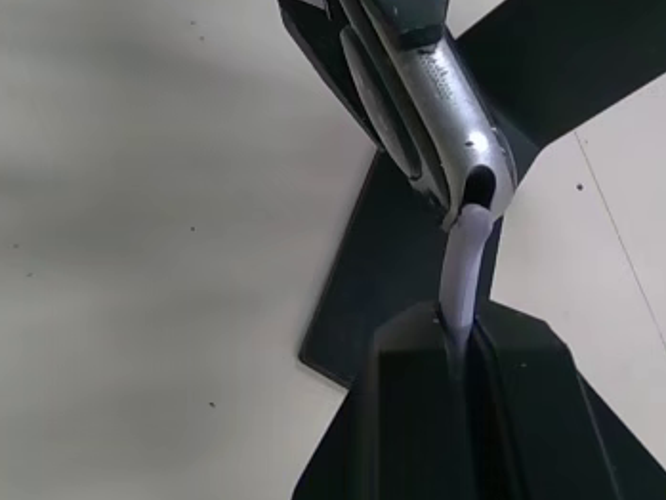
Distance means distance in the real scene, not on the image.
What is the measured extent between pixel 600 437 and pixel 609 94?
0.619 ft

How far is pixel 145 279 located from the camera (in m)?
0.172

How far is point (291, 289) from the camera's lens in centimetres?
19.6

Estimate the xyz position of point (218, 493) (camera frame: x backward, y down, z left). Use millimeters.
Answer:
(-162, 52, 24)

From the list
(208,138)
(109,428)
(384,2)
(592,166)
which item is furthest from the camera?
(592,166)

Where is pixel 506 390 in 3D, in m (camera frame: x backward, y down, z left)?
(-0.071, 0.013, -0.017)

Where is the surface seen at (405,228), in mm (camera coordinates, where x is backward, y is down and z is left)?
(-223, -7, -22)

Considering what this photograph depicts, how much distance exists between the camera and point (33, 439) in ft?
0.476

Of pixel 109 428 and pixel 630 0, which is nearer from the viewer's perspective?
pixel 109 428

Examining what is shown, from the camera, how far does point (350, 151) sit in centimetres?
23.0

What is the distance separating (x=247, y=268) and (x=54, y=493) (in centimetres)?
7.0

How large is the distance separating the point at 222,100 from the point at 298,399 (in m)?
0.084

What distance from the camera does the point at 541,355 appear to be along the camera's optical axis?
0.074 meters

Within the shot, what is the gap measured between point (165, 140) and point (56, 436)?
0.254 ft

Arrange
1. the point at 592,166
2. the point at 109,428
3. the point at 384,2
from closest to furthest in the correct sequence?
the point at 384,2, the point at 109,428, the point at 592,166

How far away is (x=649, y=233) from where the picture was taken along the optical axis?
32.7 cm

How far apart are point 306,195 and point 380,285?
0.033 metres

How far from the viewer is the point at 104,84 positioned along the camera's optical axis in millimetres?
187

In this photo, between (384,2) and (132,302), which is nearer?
(384,2)

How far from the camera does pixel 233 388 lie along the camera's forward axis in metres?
0.175

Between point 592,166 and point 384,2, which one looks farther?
point 592,166

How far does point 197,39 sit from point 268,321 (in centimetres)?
8.3

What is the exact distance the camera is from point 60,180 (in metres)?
0.170
